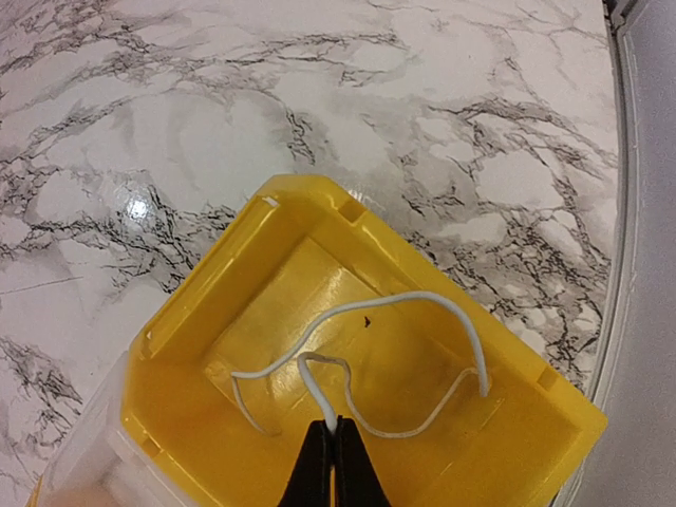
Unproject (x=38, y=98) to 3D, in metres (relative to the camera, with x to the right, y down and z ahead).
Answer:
(-0.292, -0.152, 0.263)

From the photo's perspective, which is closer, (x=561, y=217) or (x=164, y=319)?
(x=164, y=319)

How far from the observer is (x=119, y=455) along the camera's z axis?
109 millimetres

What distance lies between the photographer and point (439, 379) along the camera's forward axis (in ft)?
0.577

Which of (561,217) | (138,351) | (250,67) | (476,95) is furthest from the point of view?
(250,67)

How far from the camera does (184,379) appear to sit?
6.59 inches

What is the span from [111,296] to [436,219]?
0.207 m

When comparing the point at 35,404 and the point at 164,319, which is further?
the point at 35,404

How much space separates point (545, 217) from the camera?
0.623 feet

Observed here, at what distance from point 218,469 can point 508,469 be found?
11.3 centimetres

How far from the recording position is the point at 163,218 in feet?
0.702

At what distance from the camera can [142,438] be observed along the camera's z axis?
4.34 inches

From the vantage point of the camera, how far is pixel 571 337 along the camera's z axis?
0.570 feet

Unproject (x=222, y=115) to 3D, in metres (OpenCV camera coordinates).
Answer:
(-0.072, -0.090, 0.226)

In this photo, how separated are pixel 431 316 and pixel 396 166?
0.090m

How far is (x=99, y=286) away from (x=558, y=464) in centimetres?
26.4

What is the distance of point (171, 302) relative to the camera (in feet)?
0.529

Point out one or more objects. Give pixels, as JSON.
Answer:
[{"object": "thin white cable", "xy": [420, 296]}]
